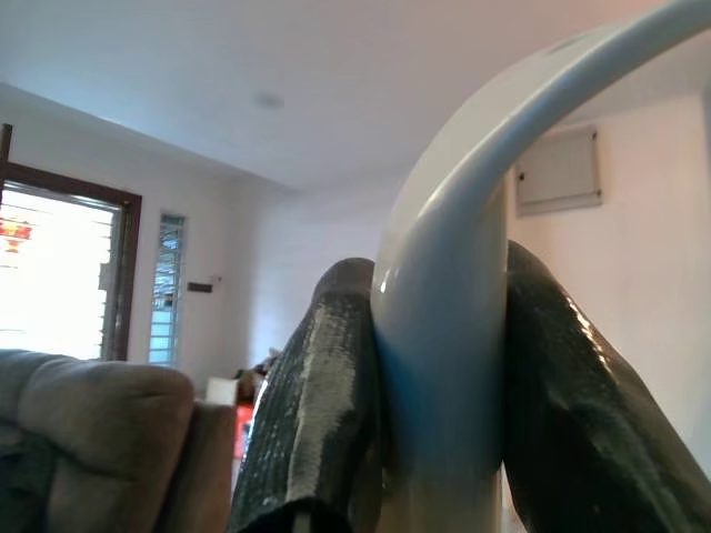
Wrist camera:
Depth to the spot at (x=452, y=356), please. approx. 6.5 cm
Do you think the spot at (x=459, y=396) or the spot at (x=187, y=516) is closer to the camera? the spot at (x=459, y=396)
Estimate how far from the lens the spot at (x=392, y=350) is. approx. 6.6 cm
Please tell me whether the spot at (x=179, y=456) or the spot at (x=483, y=418) is farther from the camera. the spot at (x=179, y=456)
From the camera, how far is the spot at (x=438, y=333)? approx. 6.4 cm
